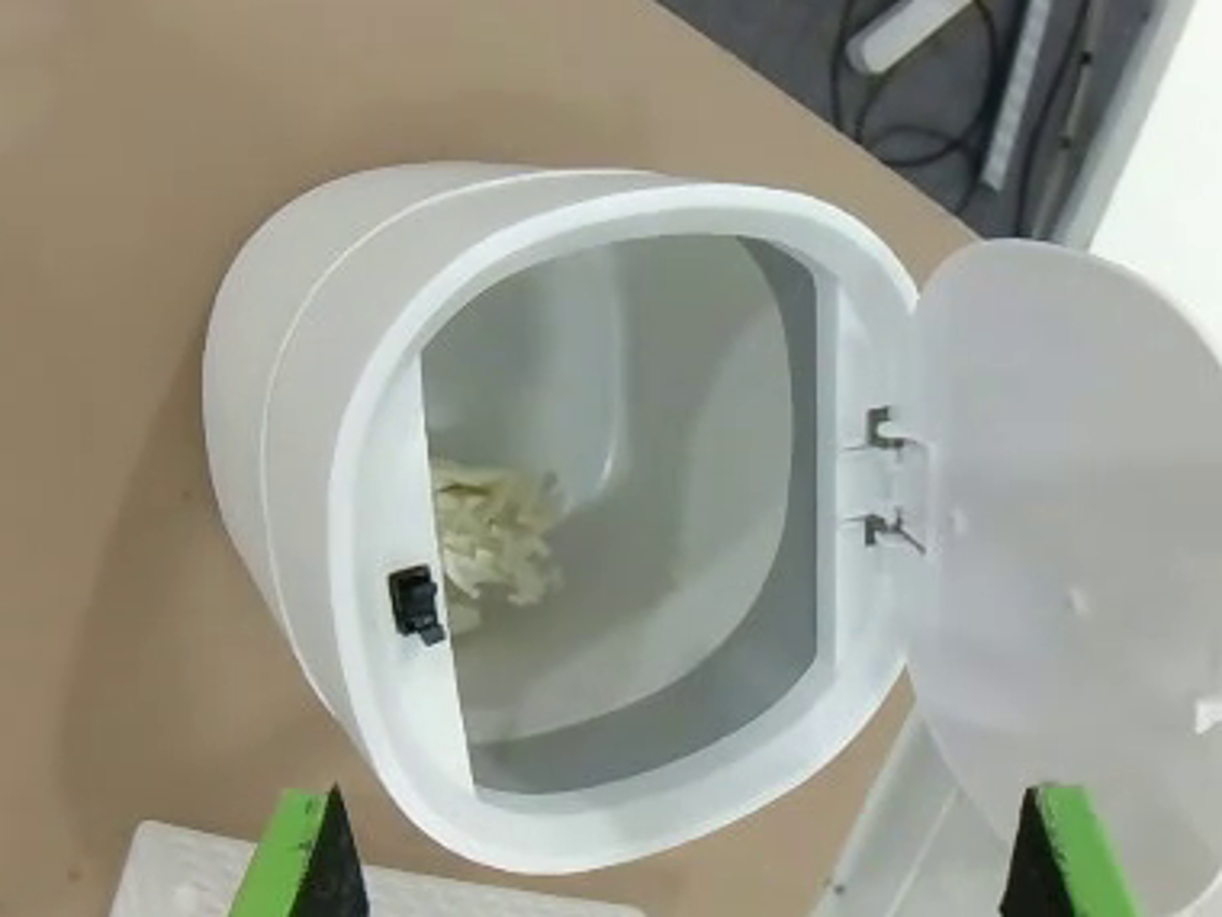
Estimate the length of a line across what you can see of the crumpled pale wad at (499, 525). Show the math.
Actual span: about 4.1 cm
Opposite edges: (494, 469), (507, 603)
Span in the image = sqrt((507 - 494)^2 + (603 - 469)^2) = 135 px
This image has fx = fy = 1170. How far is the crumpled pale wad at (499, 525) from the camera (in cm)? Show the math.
Distance from the camera = focal length * actual span / span in the image = 1170 * 4.1 / 135 = 35.5 cm
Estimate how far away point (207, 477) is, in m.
0.293
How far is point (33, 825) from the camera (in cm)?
28.5
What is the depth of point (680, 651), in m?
0.299
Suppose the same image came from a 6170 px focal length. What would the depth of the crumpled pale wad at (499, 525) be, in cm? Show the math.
Distance from the camera = focal length * actual span / span in the image = 6170 * 4.1 / 135 = 187.4 cm
